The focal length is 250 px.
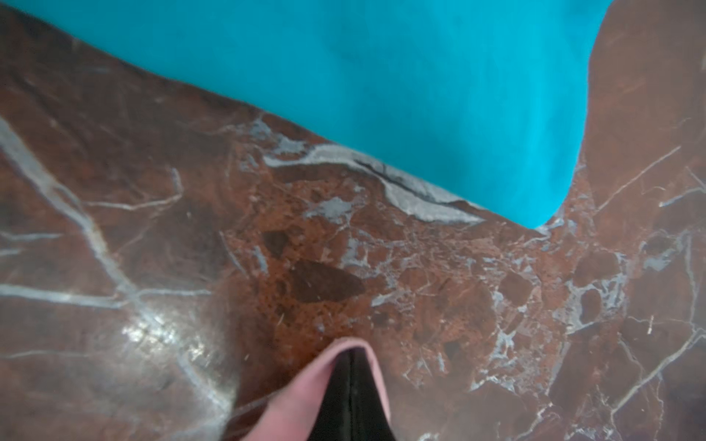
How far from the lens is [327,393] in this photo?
0.071m

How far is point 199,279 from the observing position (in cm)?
7.9

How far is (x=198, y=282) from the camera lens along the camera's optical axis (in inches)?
3.10

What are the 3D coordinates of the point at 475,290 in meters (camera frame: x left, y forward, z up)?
(-0.054, 0.109, -0.029)

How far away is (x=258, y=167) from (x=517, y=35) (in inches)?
3.04

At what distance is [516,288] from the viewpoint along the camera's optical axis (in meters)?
0.115

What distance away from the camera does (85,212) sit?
0.068 m

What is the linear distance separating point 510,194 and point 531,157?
0.035 ft

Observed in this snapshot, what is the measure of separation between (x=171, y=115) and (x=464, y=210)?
4.07 inches

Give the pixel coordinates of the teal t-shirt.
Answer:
(420, 76)

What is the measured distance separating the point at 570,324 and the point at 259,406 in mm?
155

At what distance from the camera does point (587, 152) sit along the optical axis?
110mm

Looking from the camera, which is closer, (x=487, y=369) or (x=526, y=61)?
(x=526, y=61)

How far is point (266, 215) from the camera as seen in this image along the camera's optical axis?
0.264ft

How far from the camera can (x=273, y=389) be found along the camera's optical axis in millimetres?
93

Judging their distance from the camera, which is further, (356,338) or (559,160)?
(356,338)

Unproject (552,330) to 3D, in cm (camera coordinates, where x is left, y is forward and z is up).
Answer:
(-10.3, 12.7, -5.3)

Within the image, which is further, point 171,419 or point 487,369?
point 487,369
